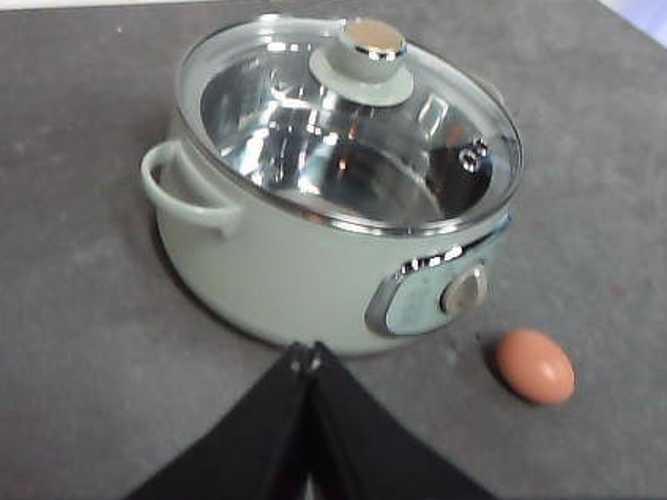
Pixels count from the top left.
1. Give me the range from the camera to the spot at column 562, row 207. In cm, please.
69.2
2. Find the depth of the spot at column 93, row 480. In cm, please.
40.4
3. For my depth test, please say which of the pot at column 313, row 261 and the spot at column 532, row 149 is the farther object.
spot at column 532, row 149
4. So how far away from us is the spot at column 590, row 439 in this picture? In cm, please.
50.8
5. which one closer to camera, the spot at column 311, row 215 or the spot at column 215, row 338?
spot at column 311, row 215
6. How far away from the viewer does the spot at column 519, row 335 sit? In cm, please.
52.1
7. Measure the straight-line distance from the spot at column 215, row 338 to the pot at column 313, row 261. In cm, please.
11.8
8. What's the 3D distance the spot at column 532, row 149 to the spot at column 311, row 215? In cm, please.
42.7
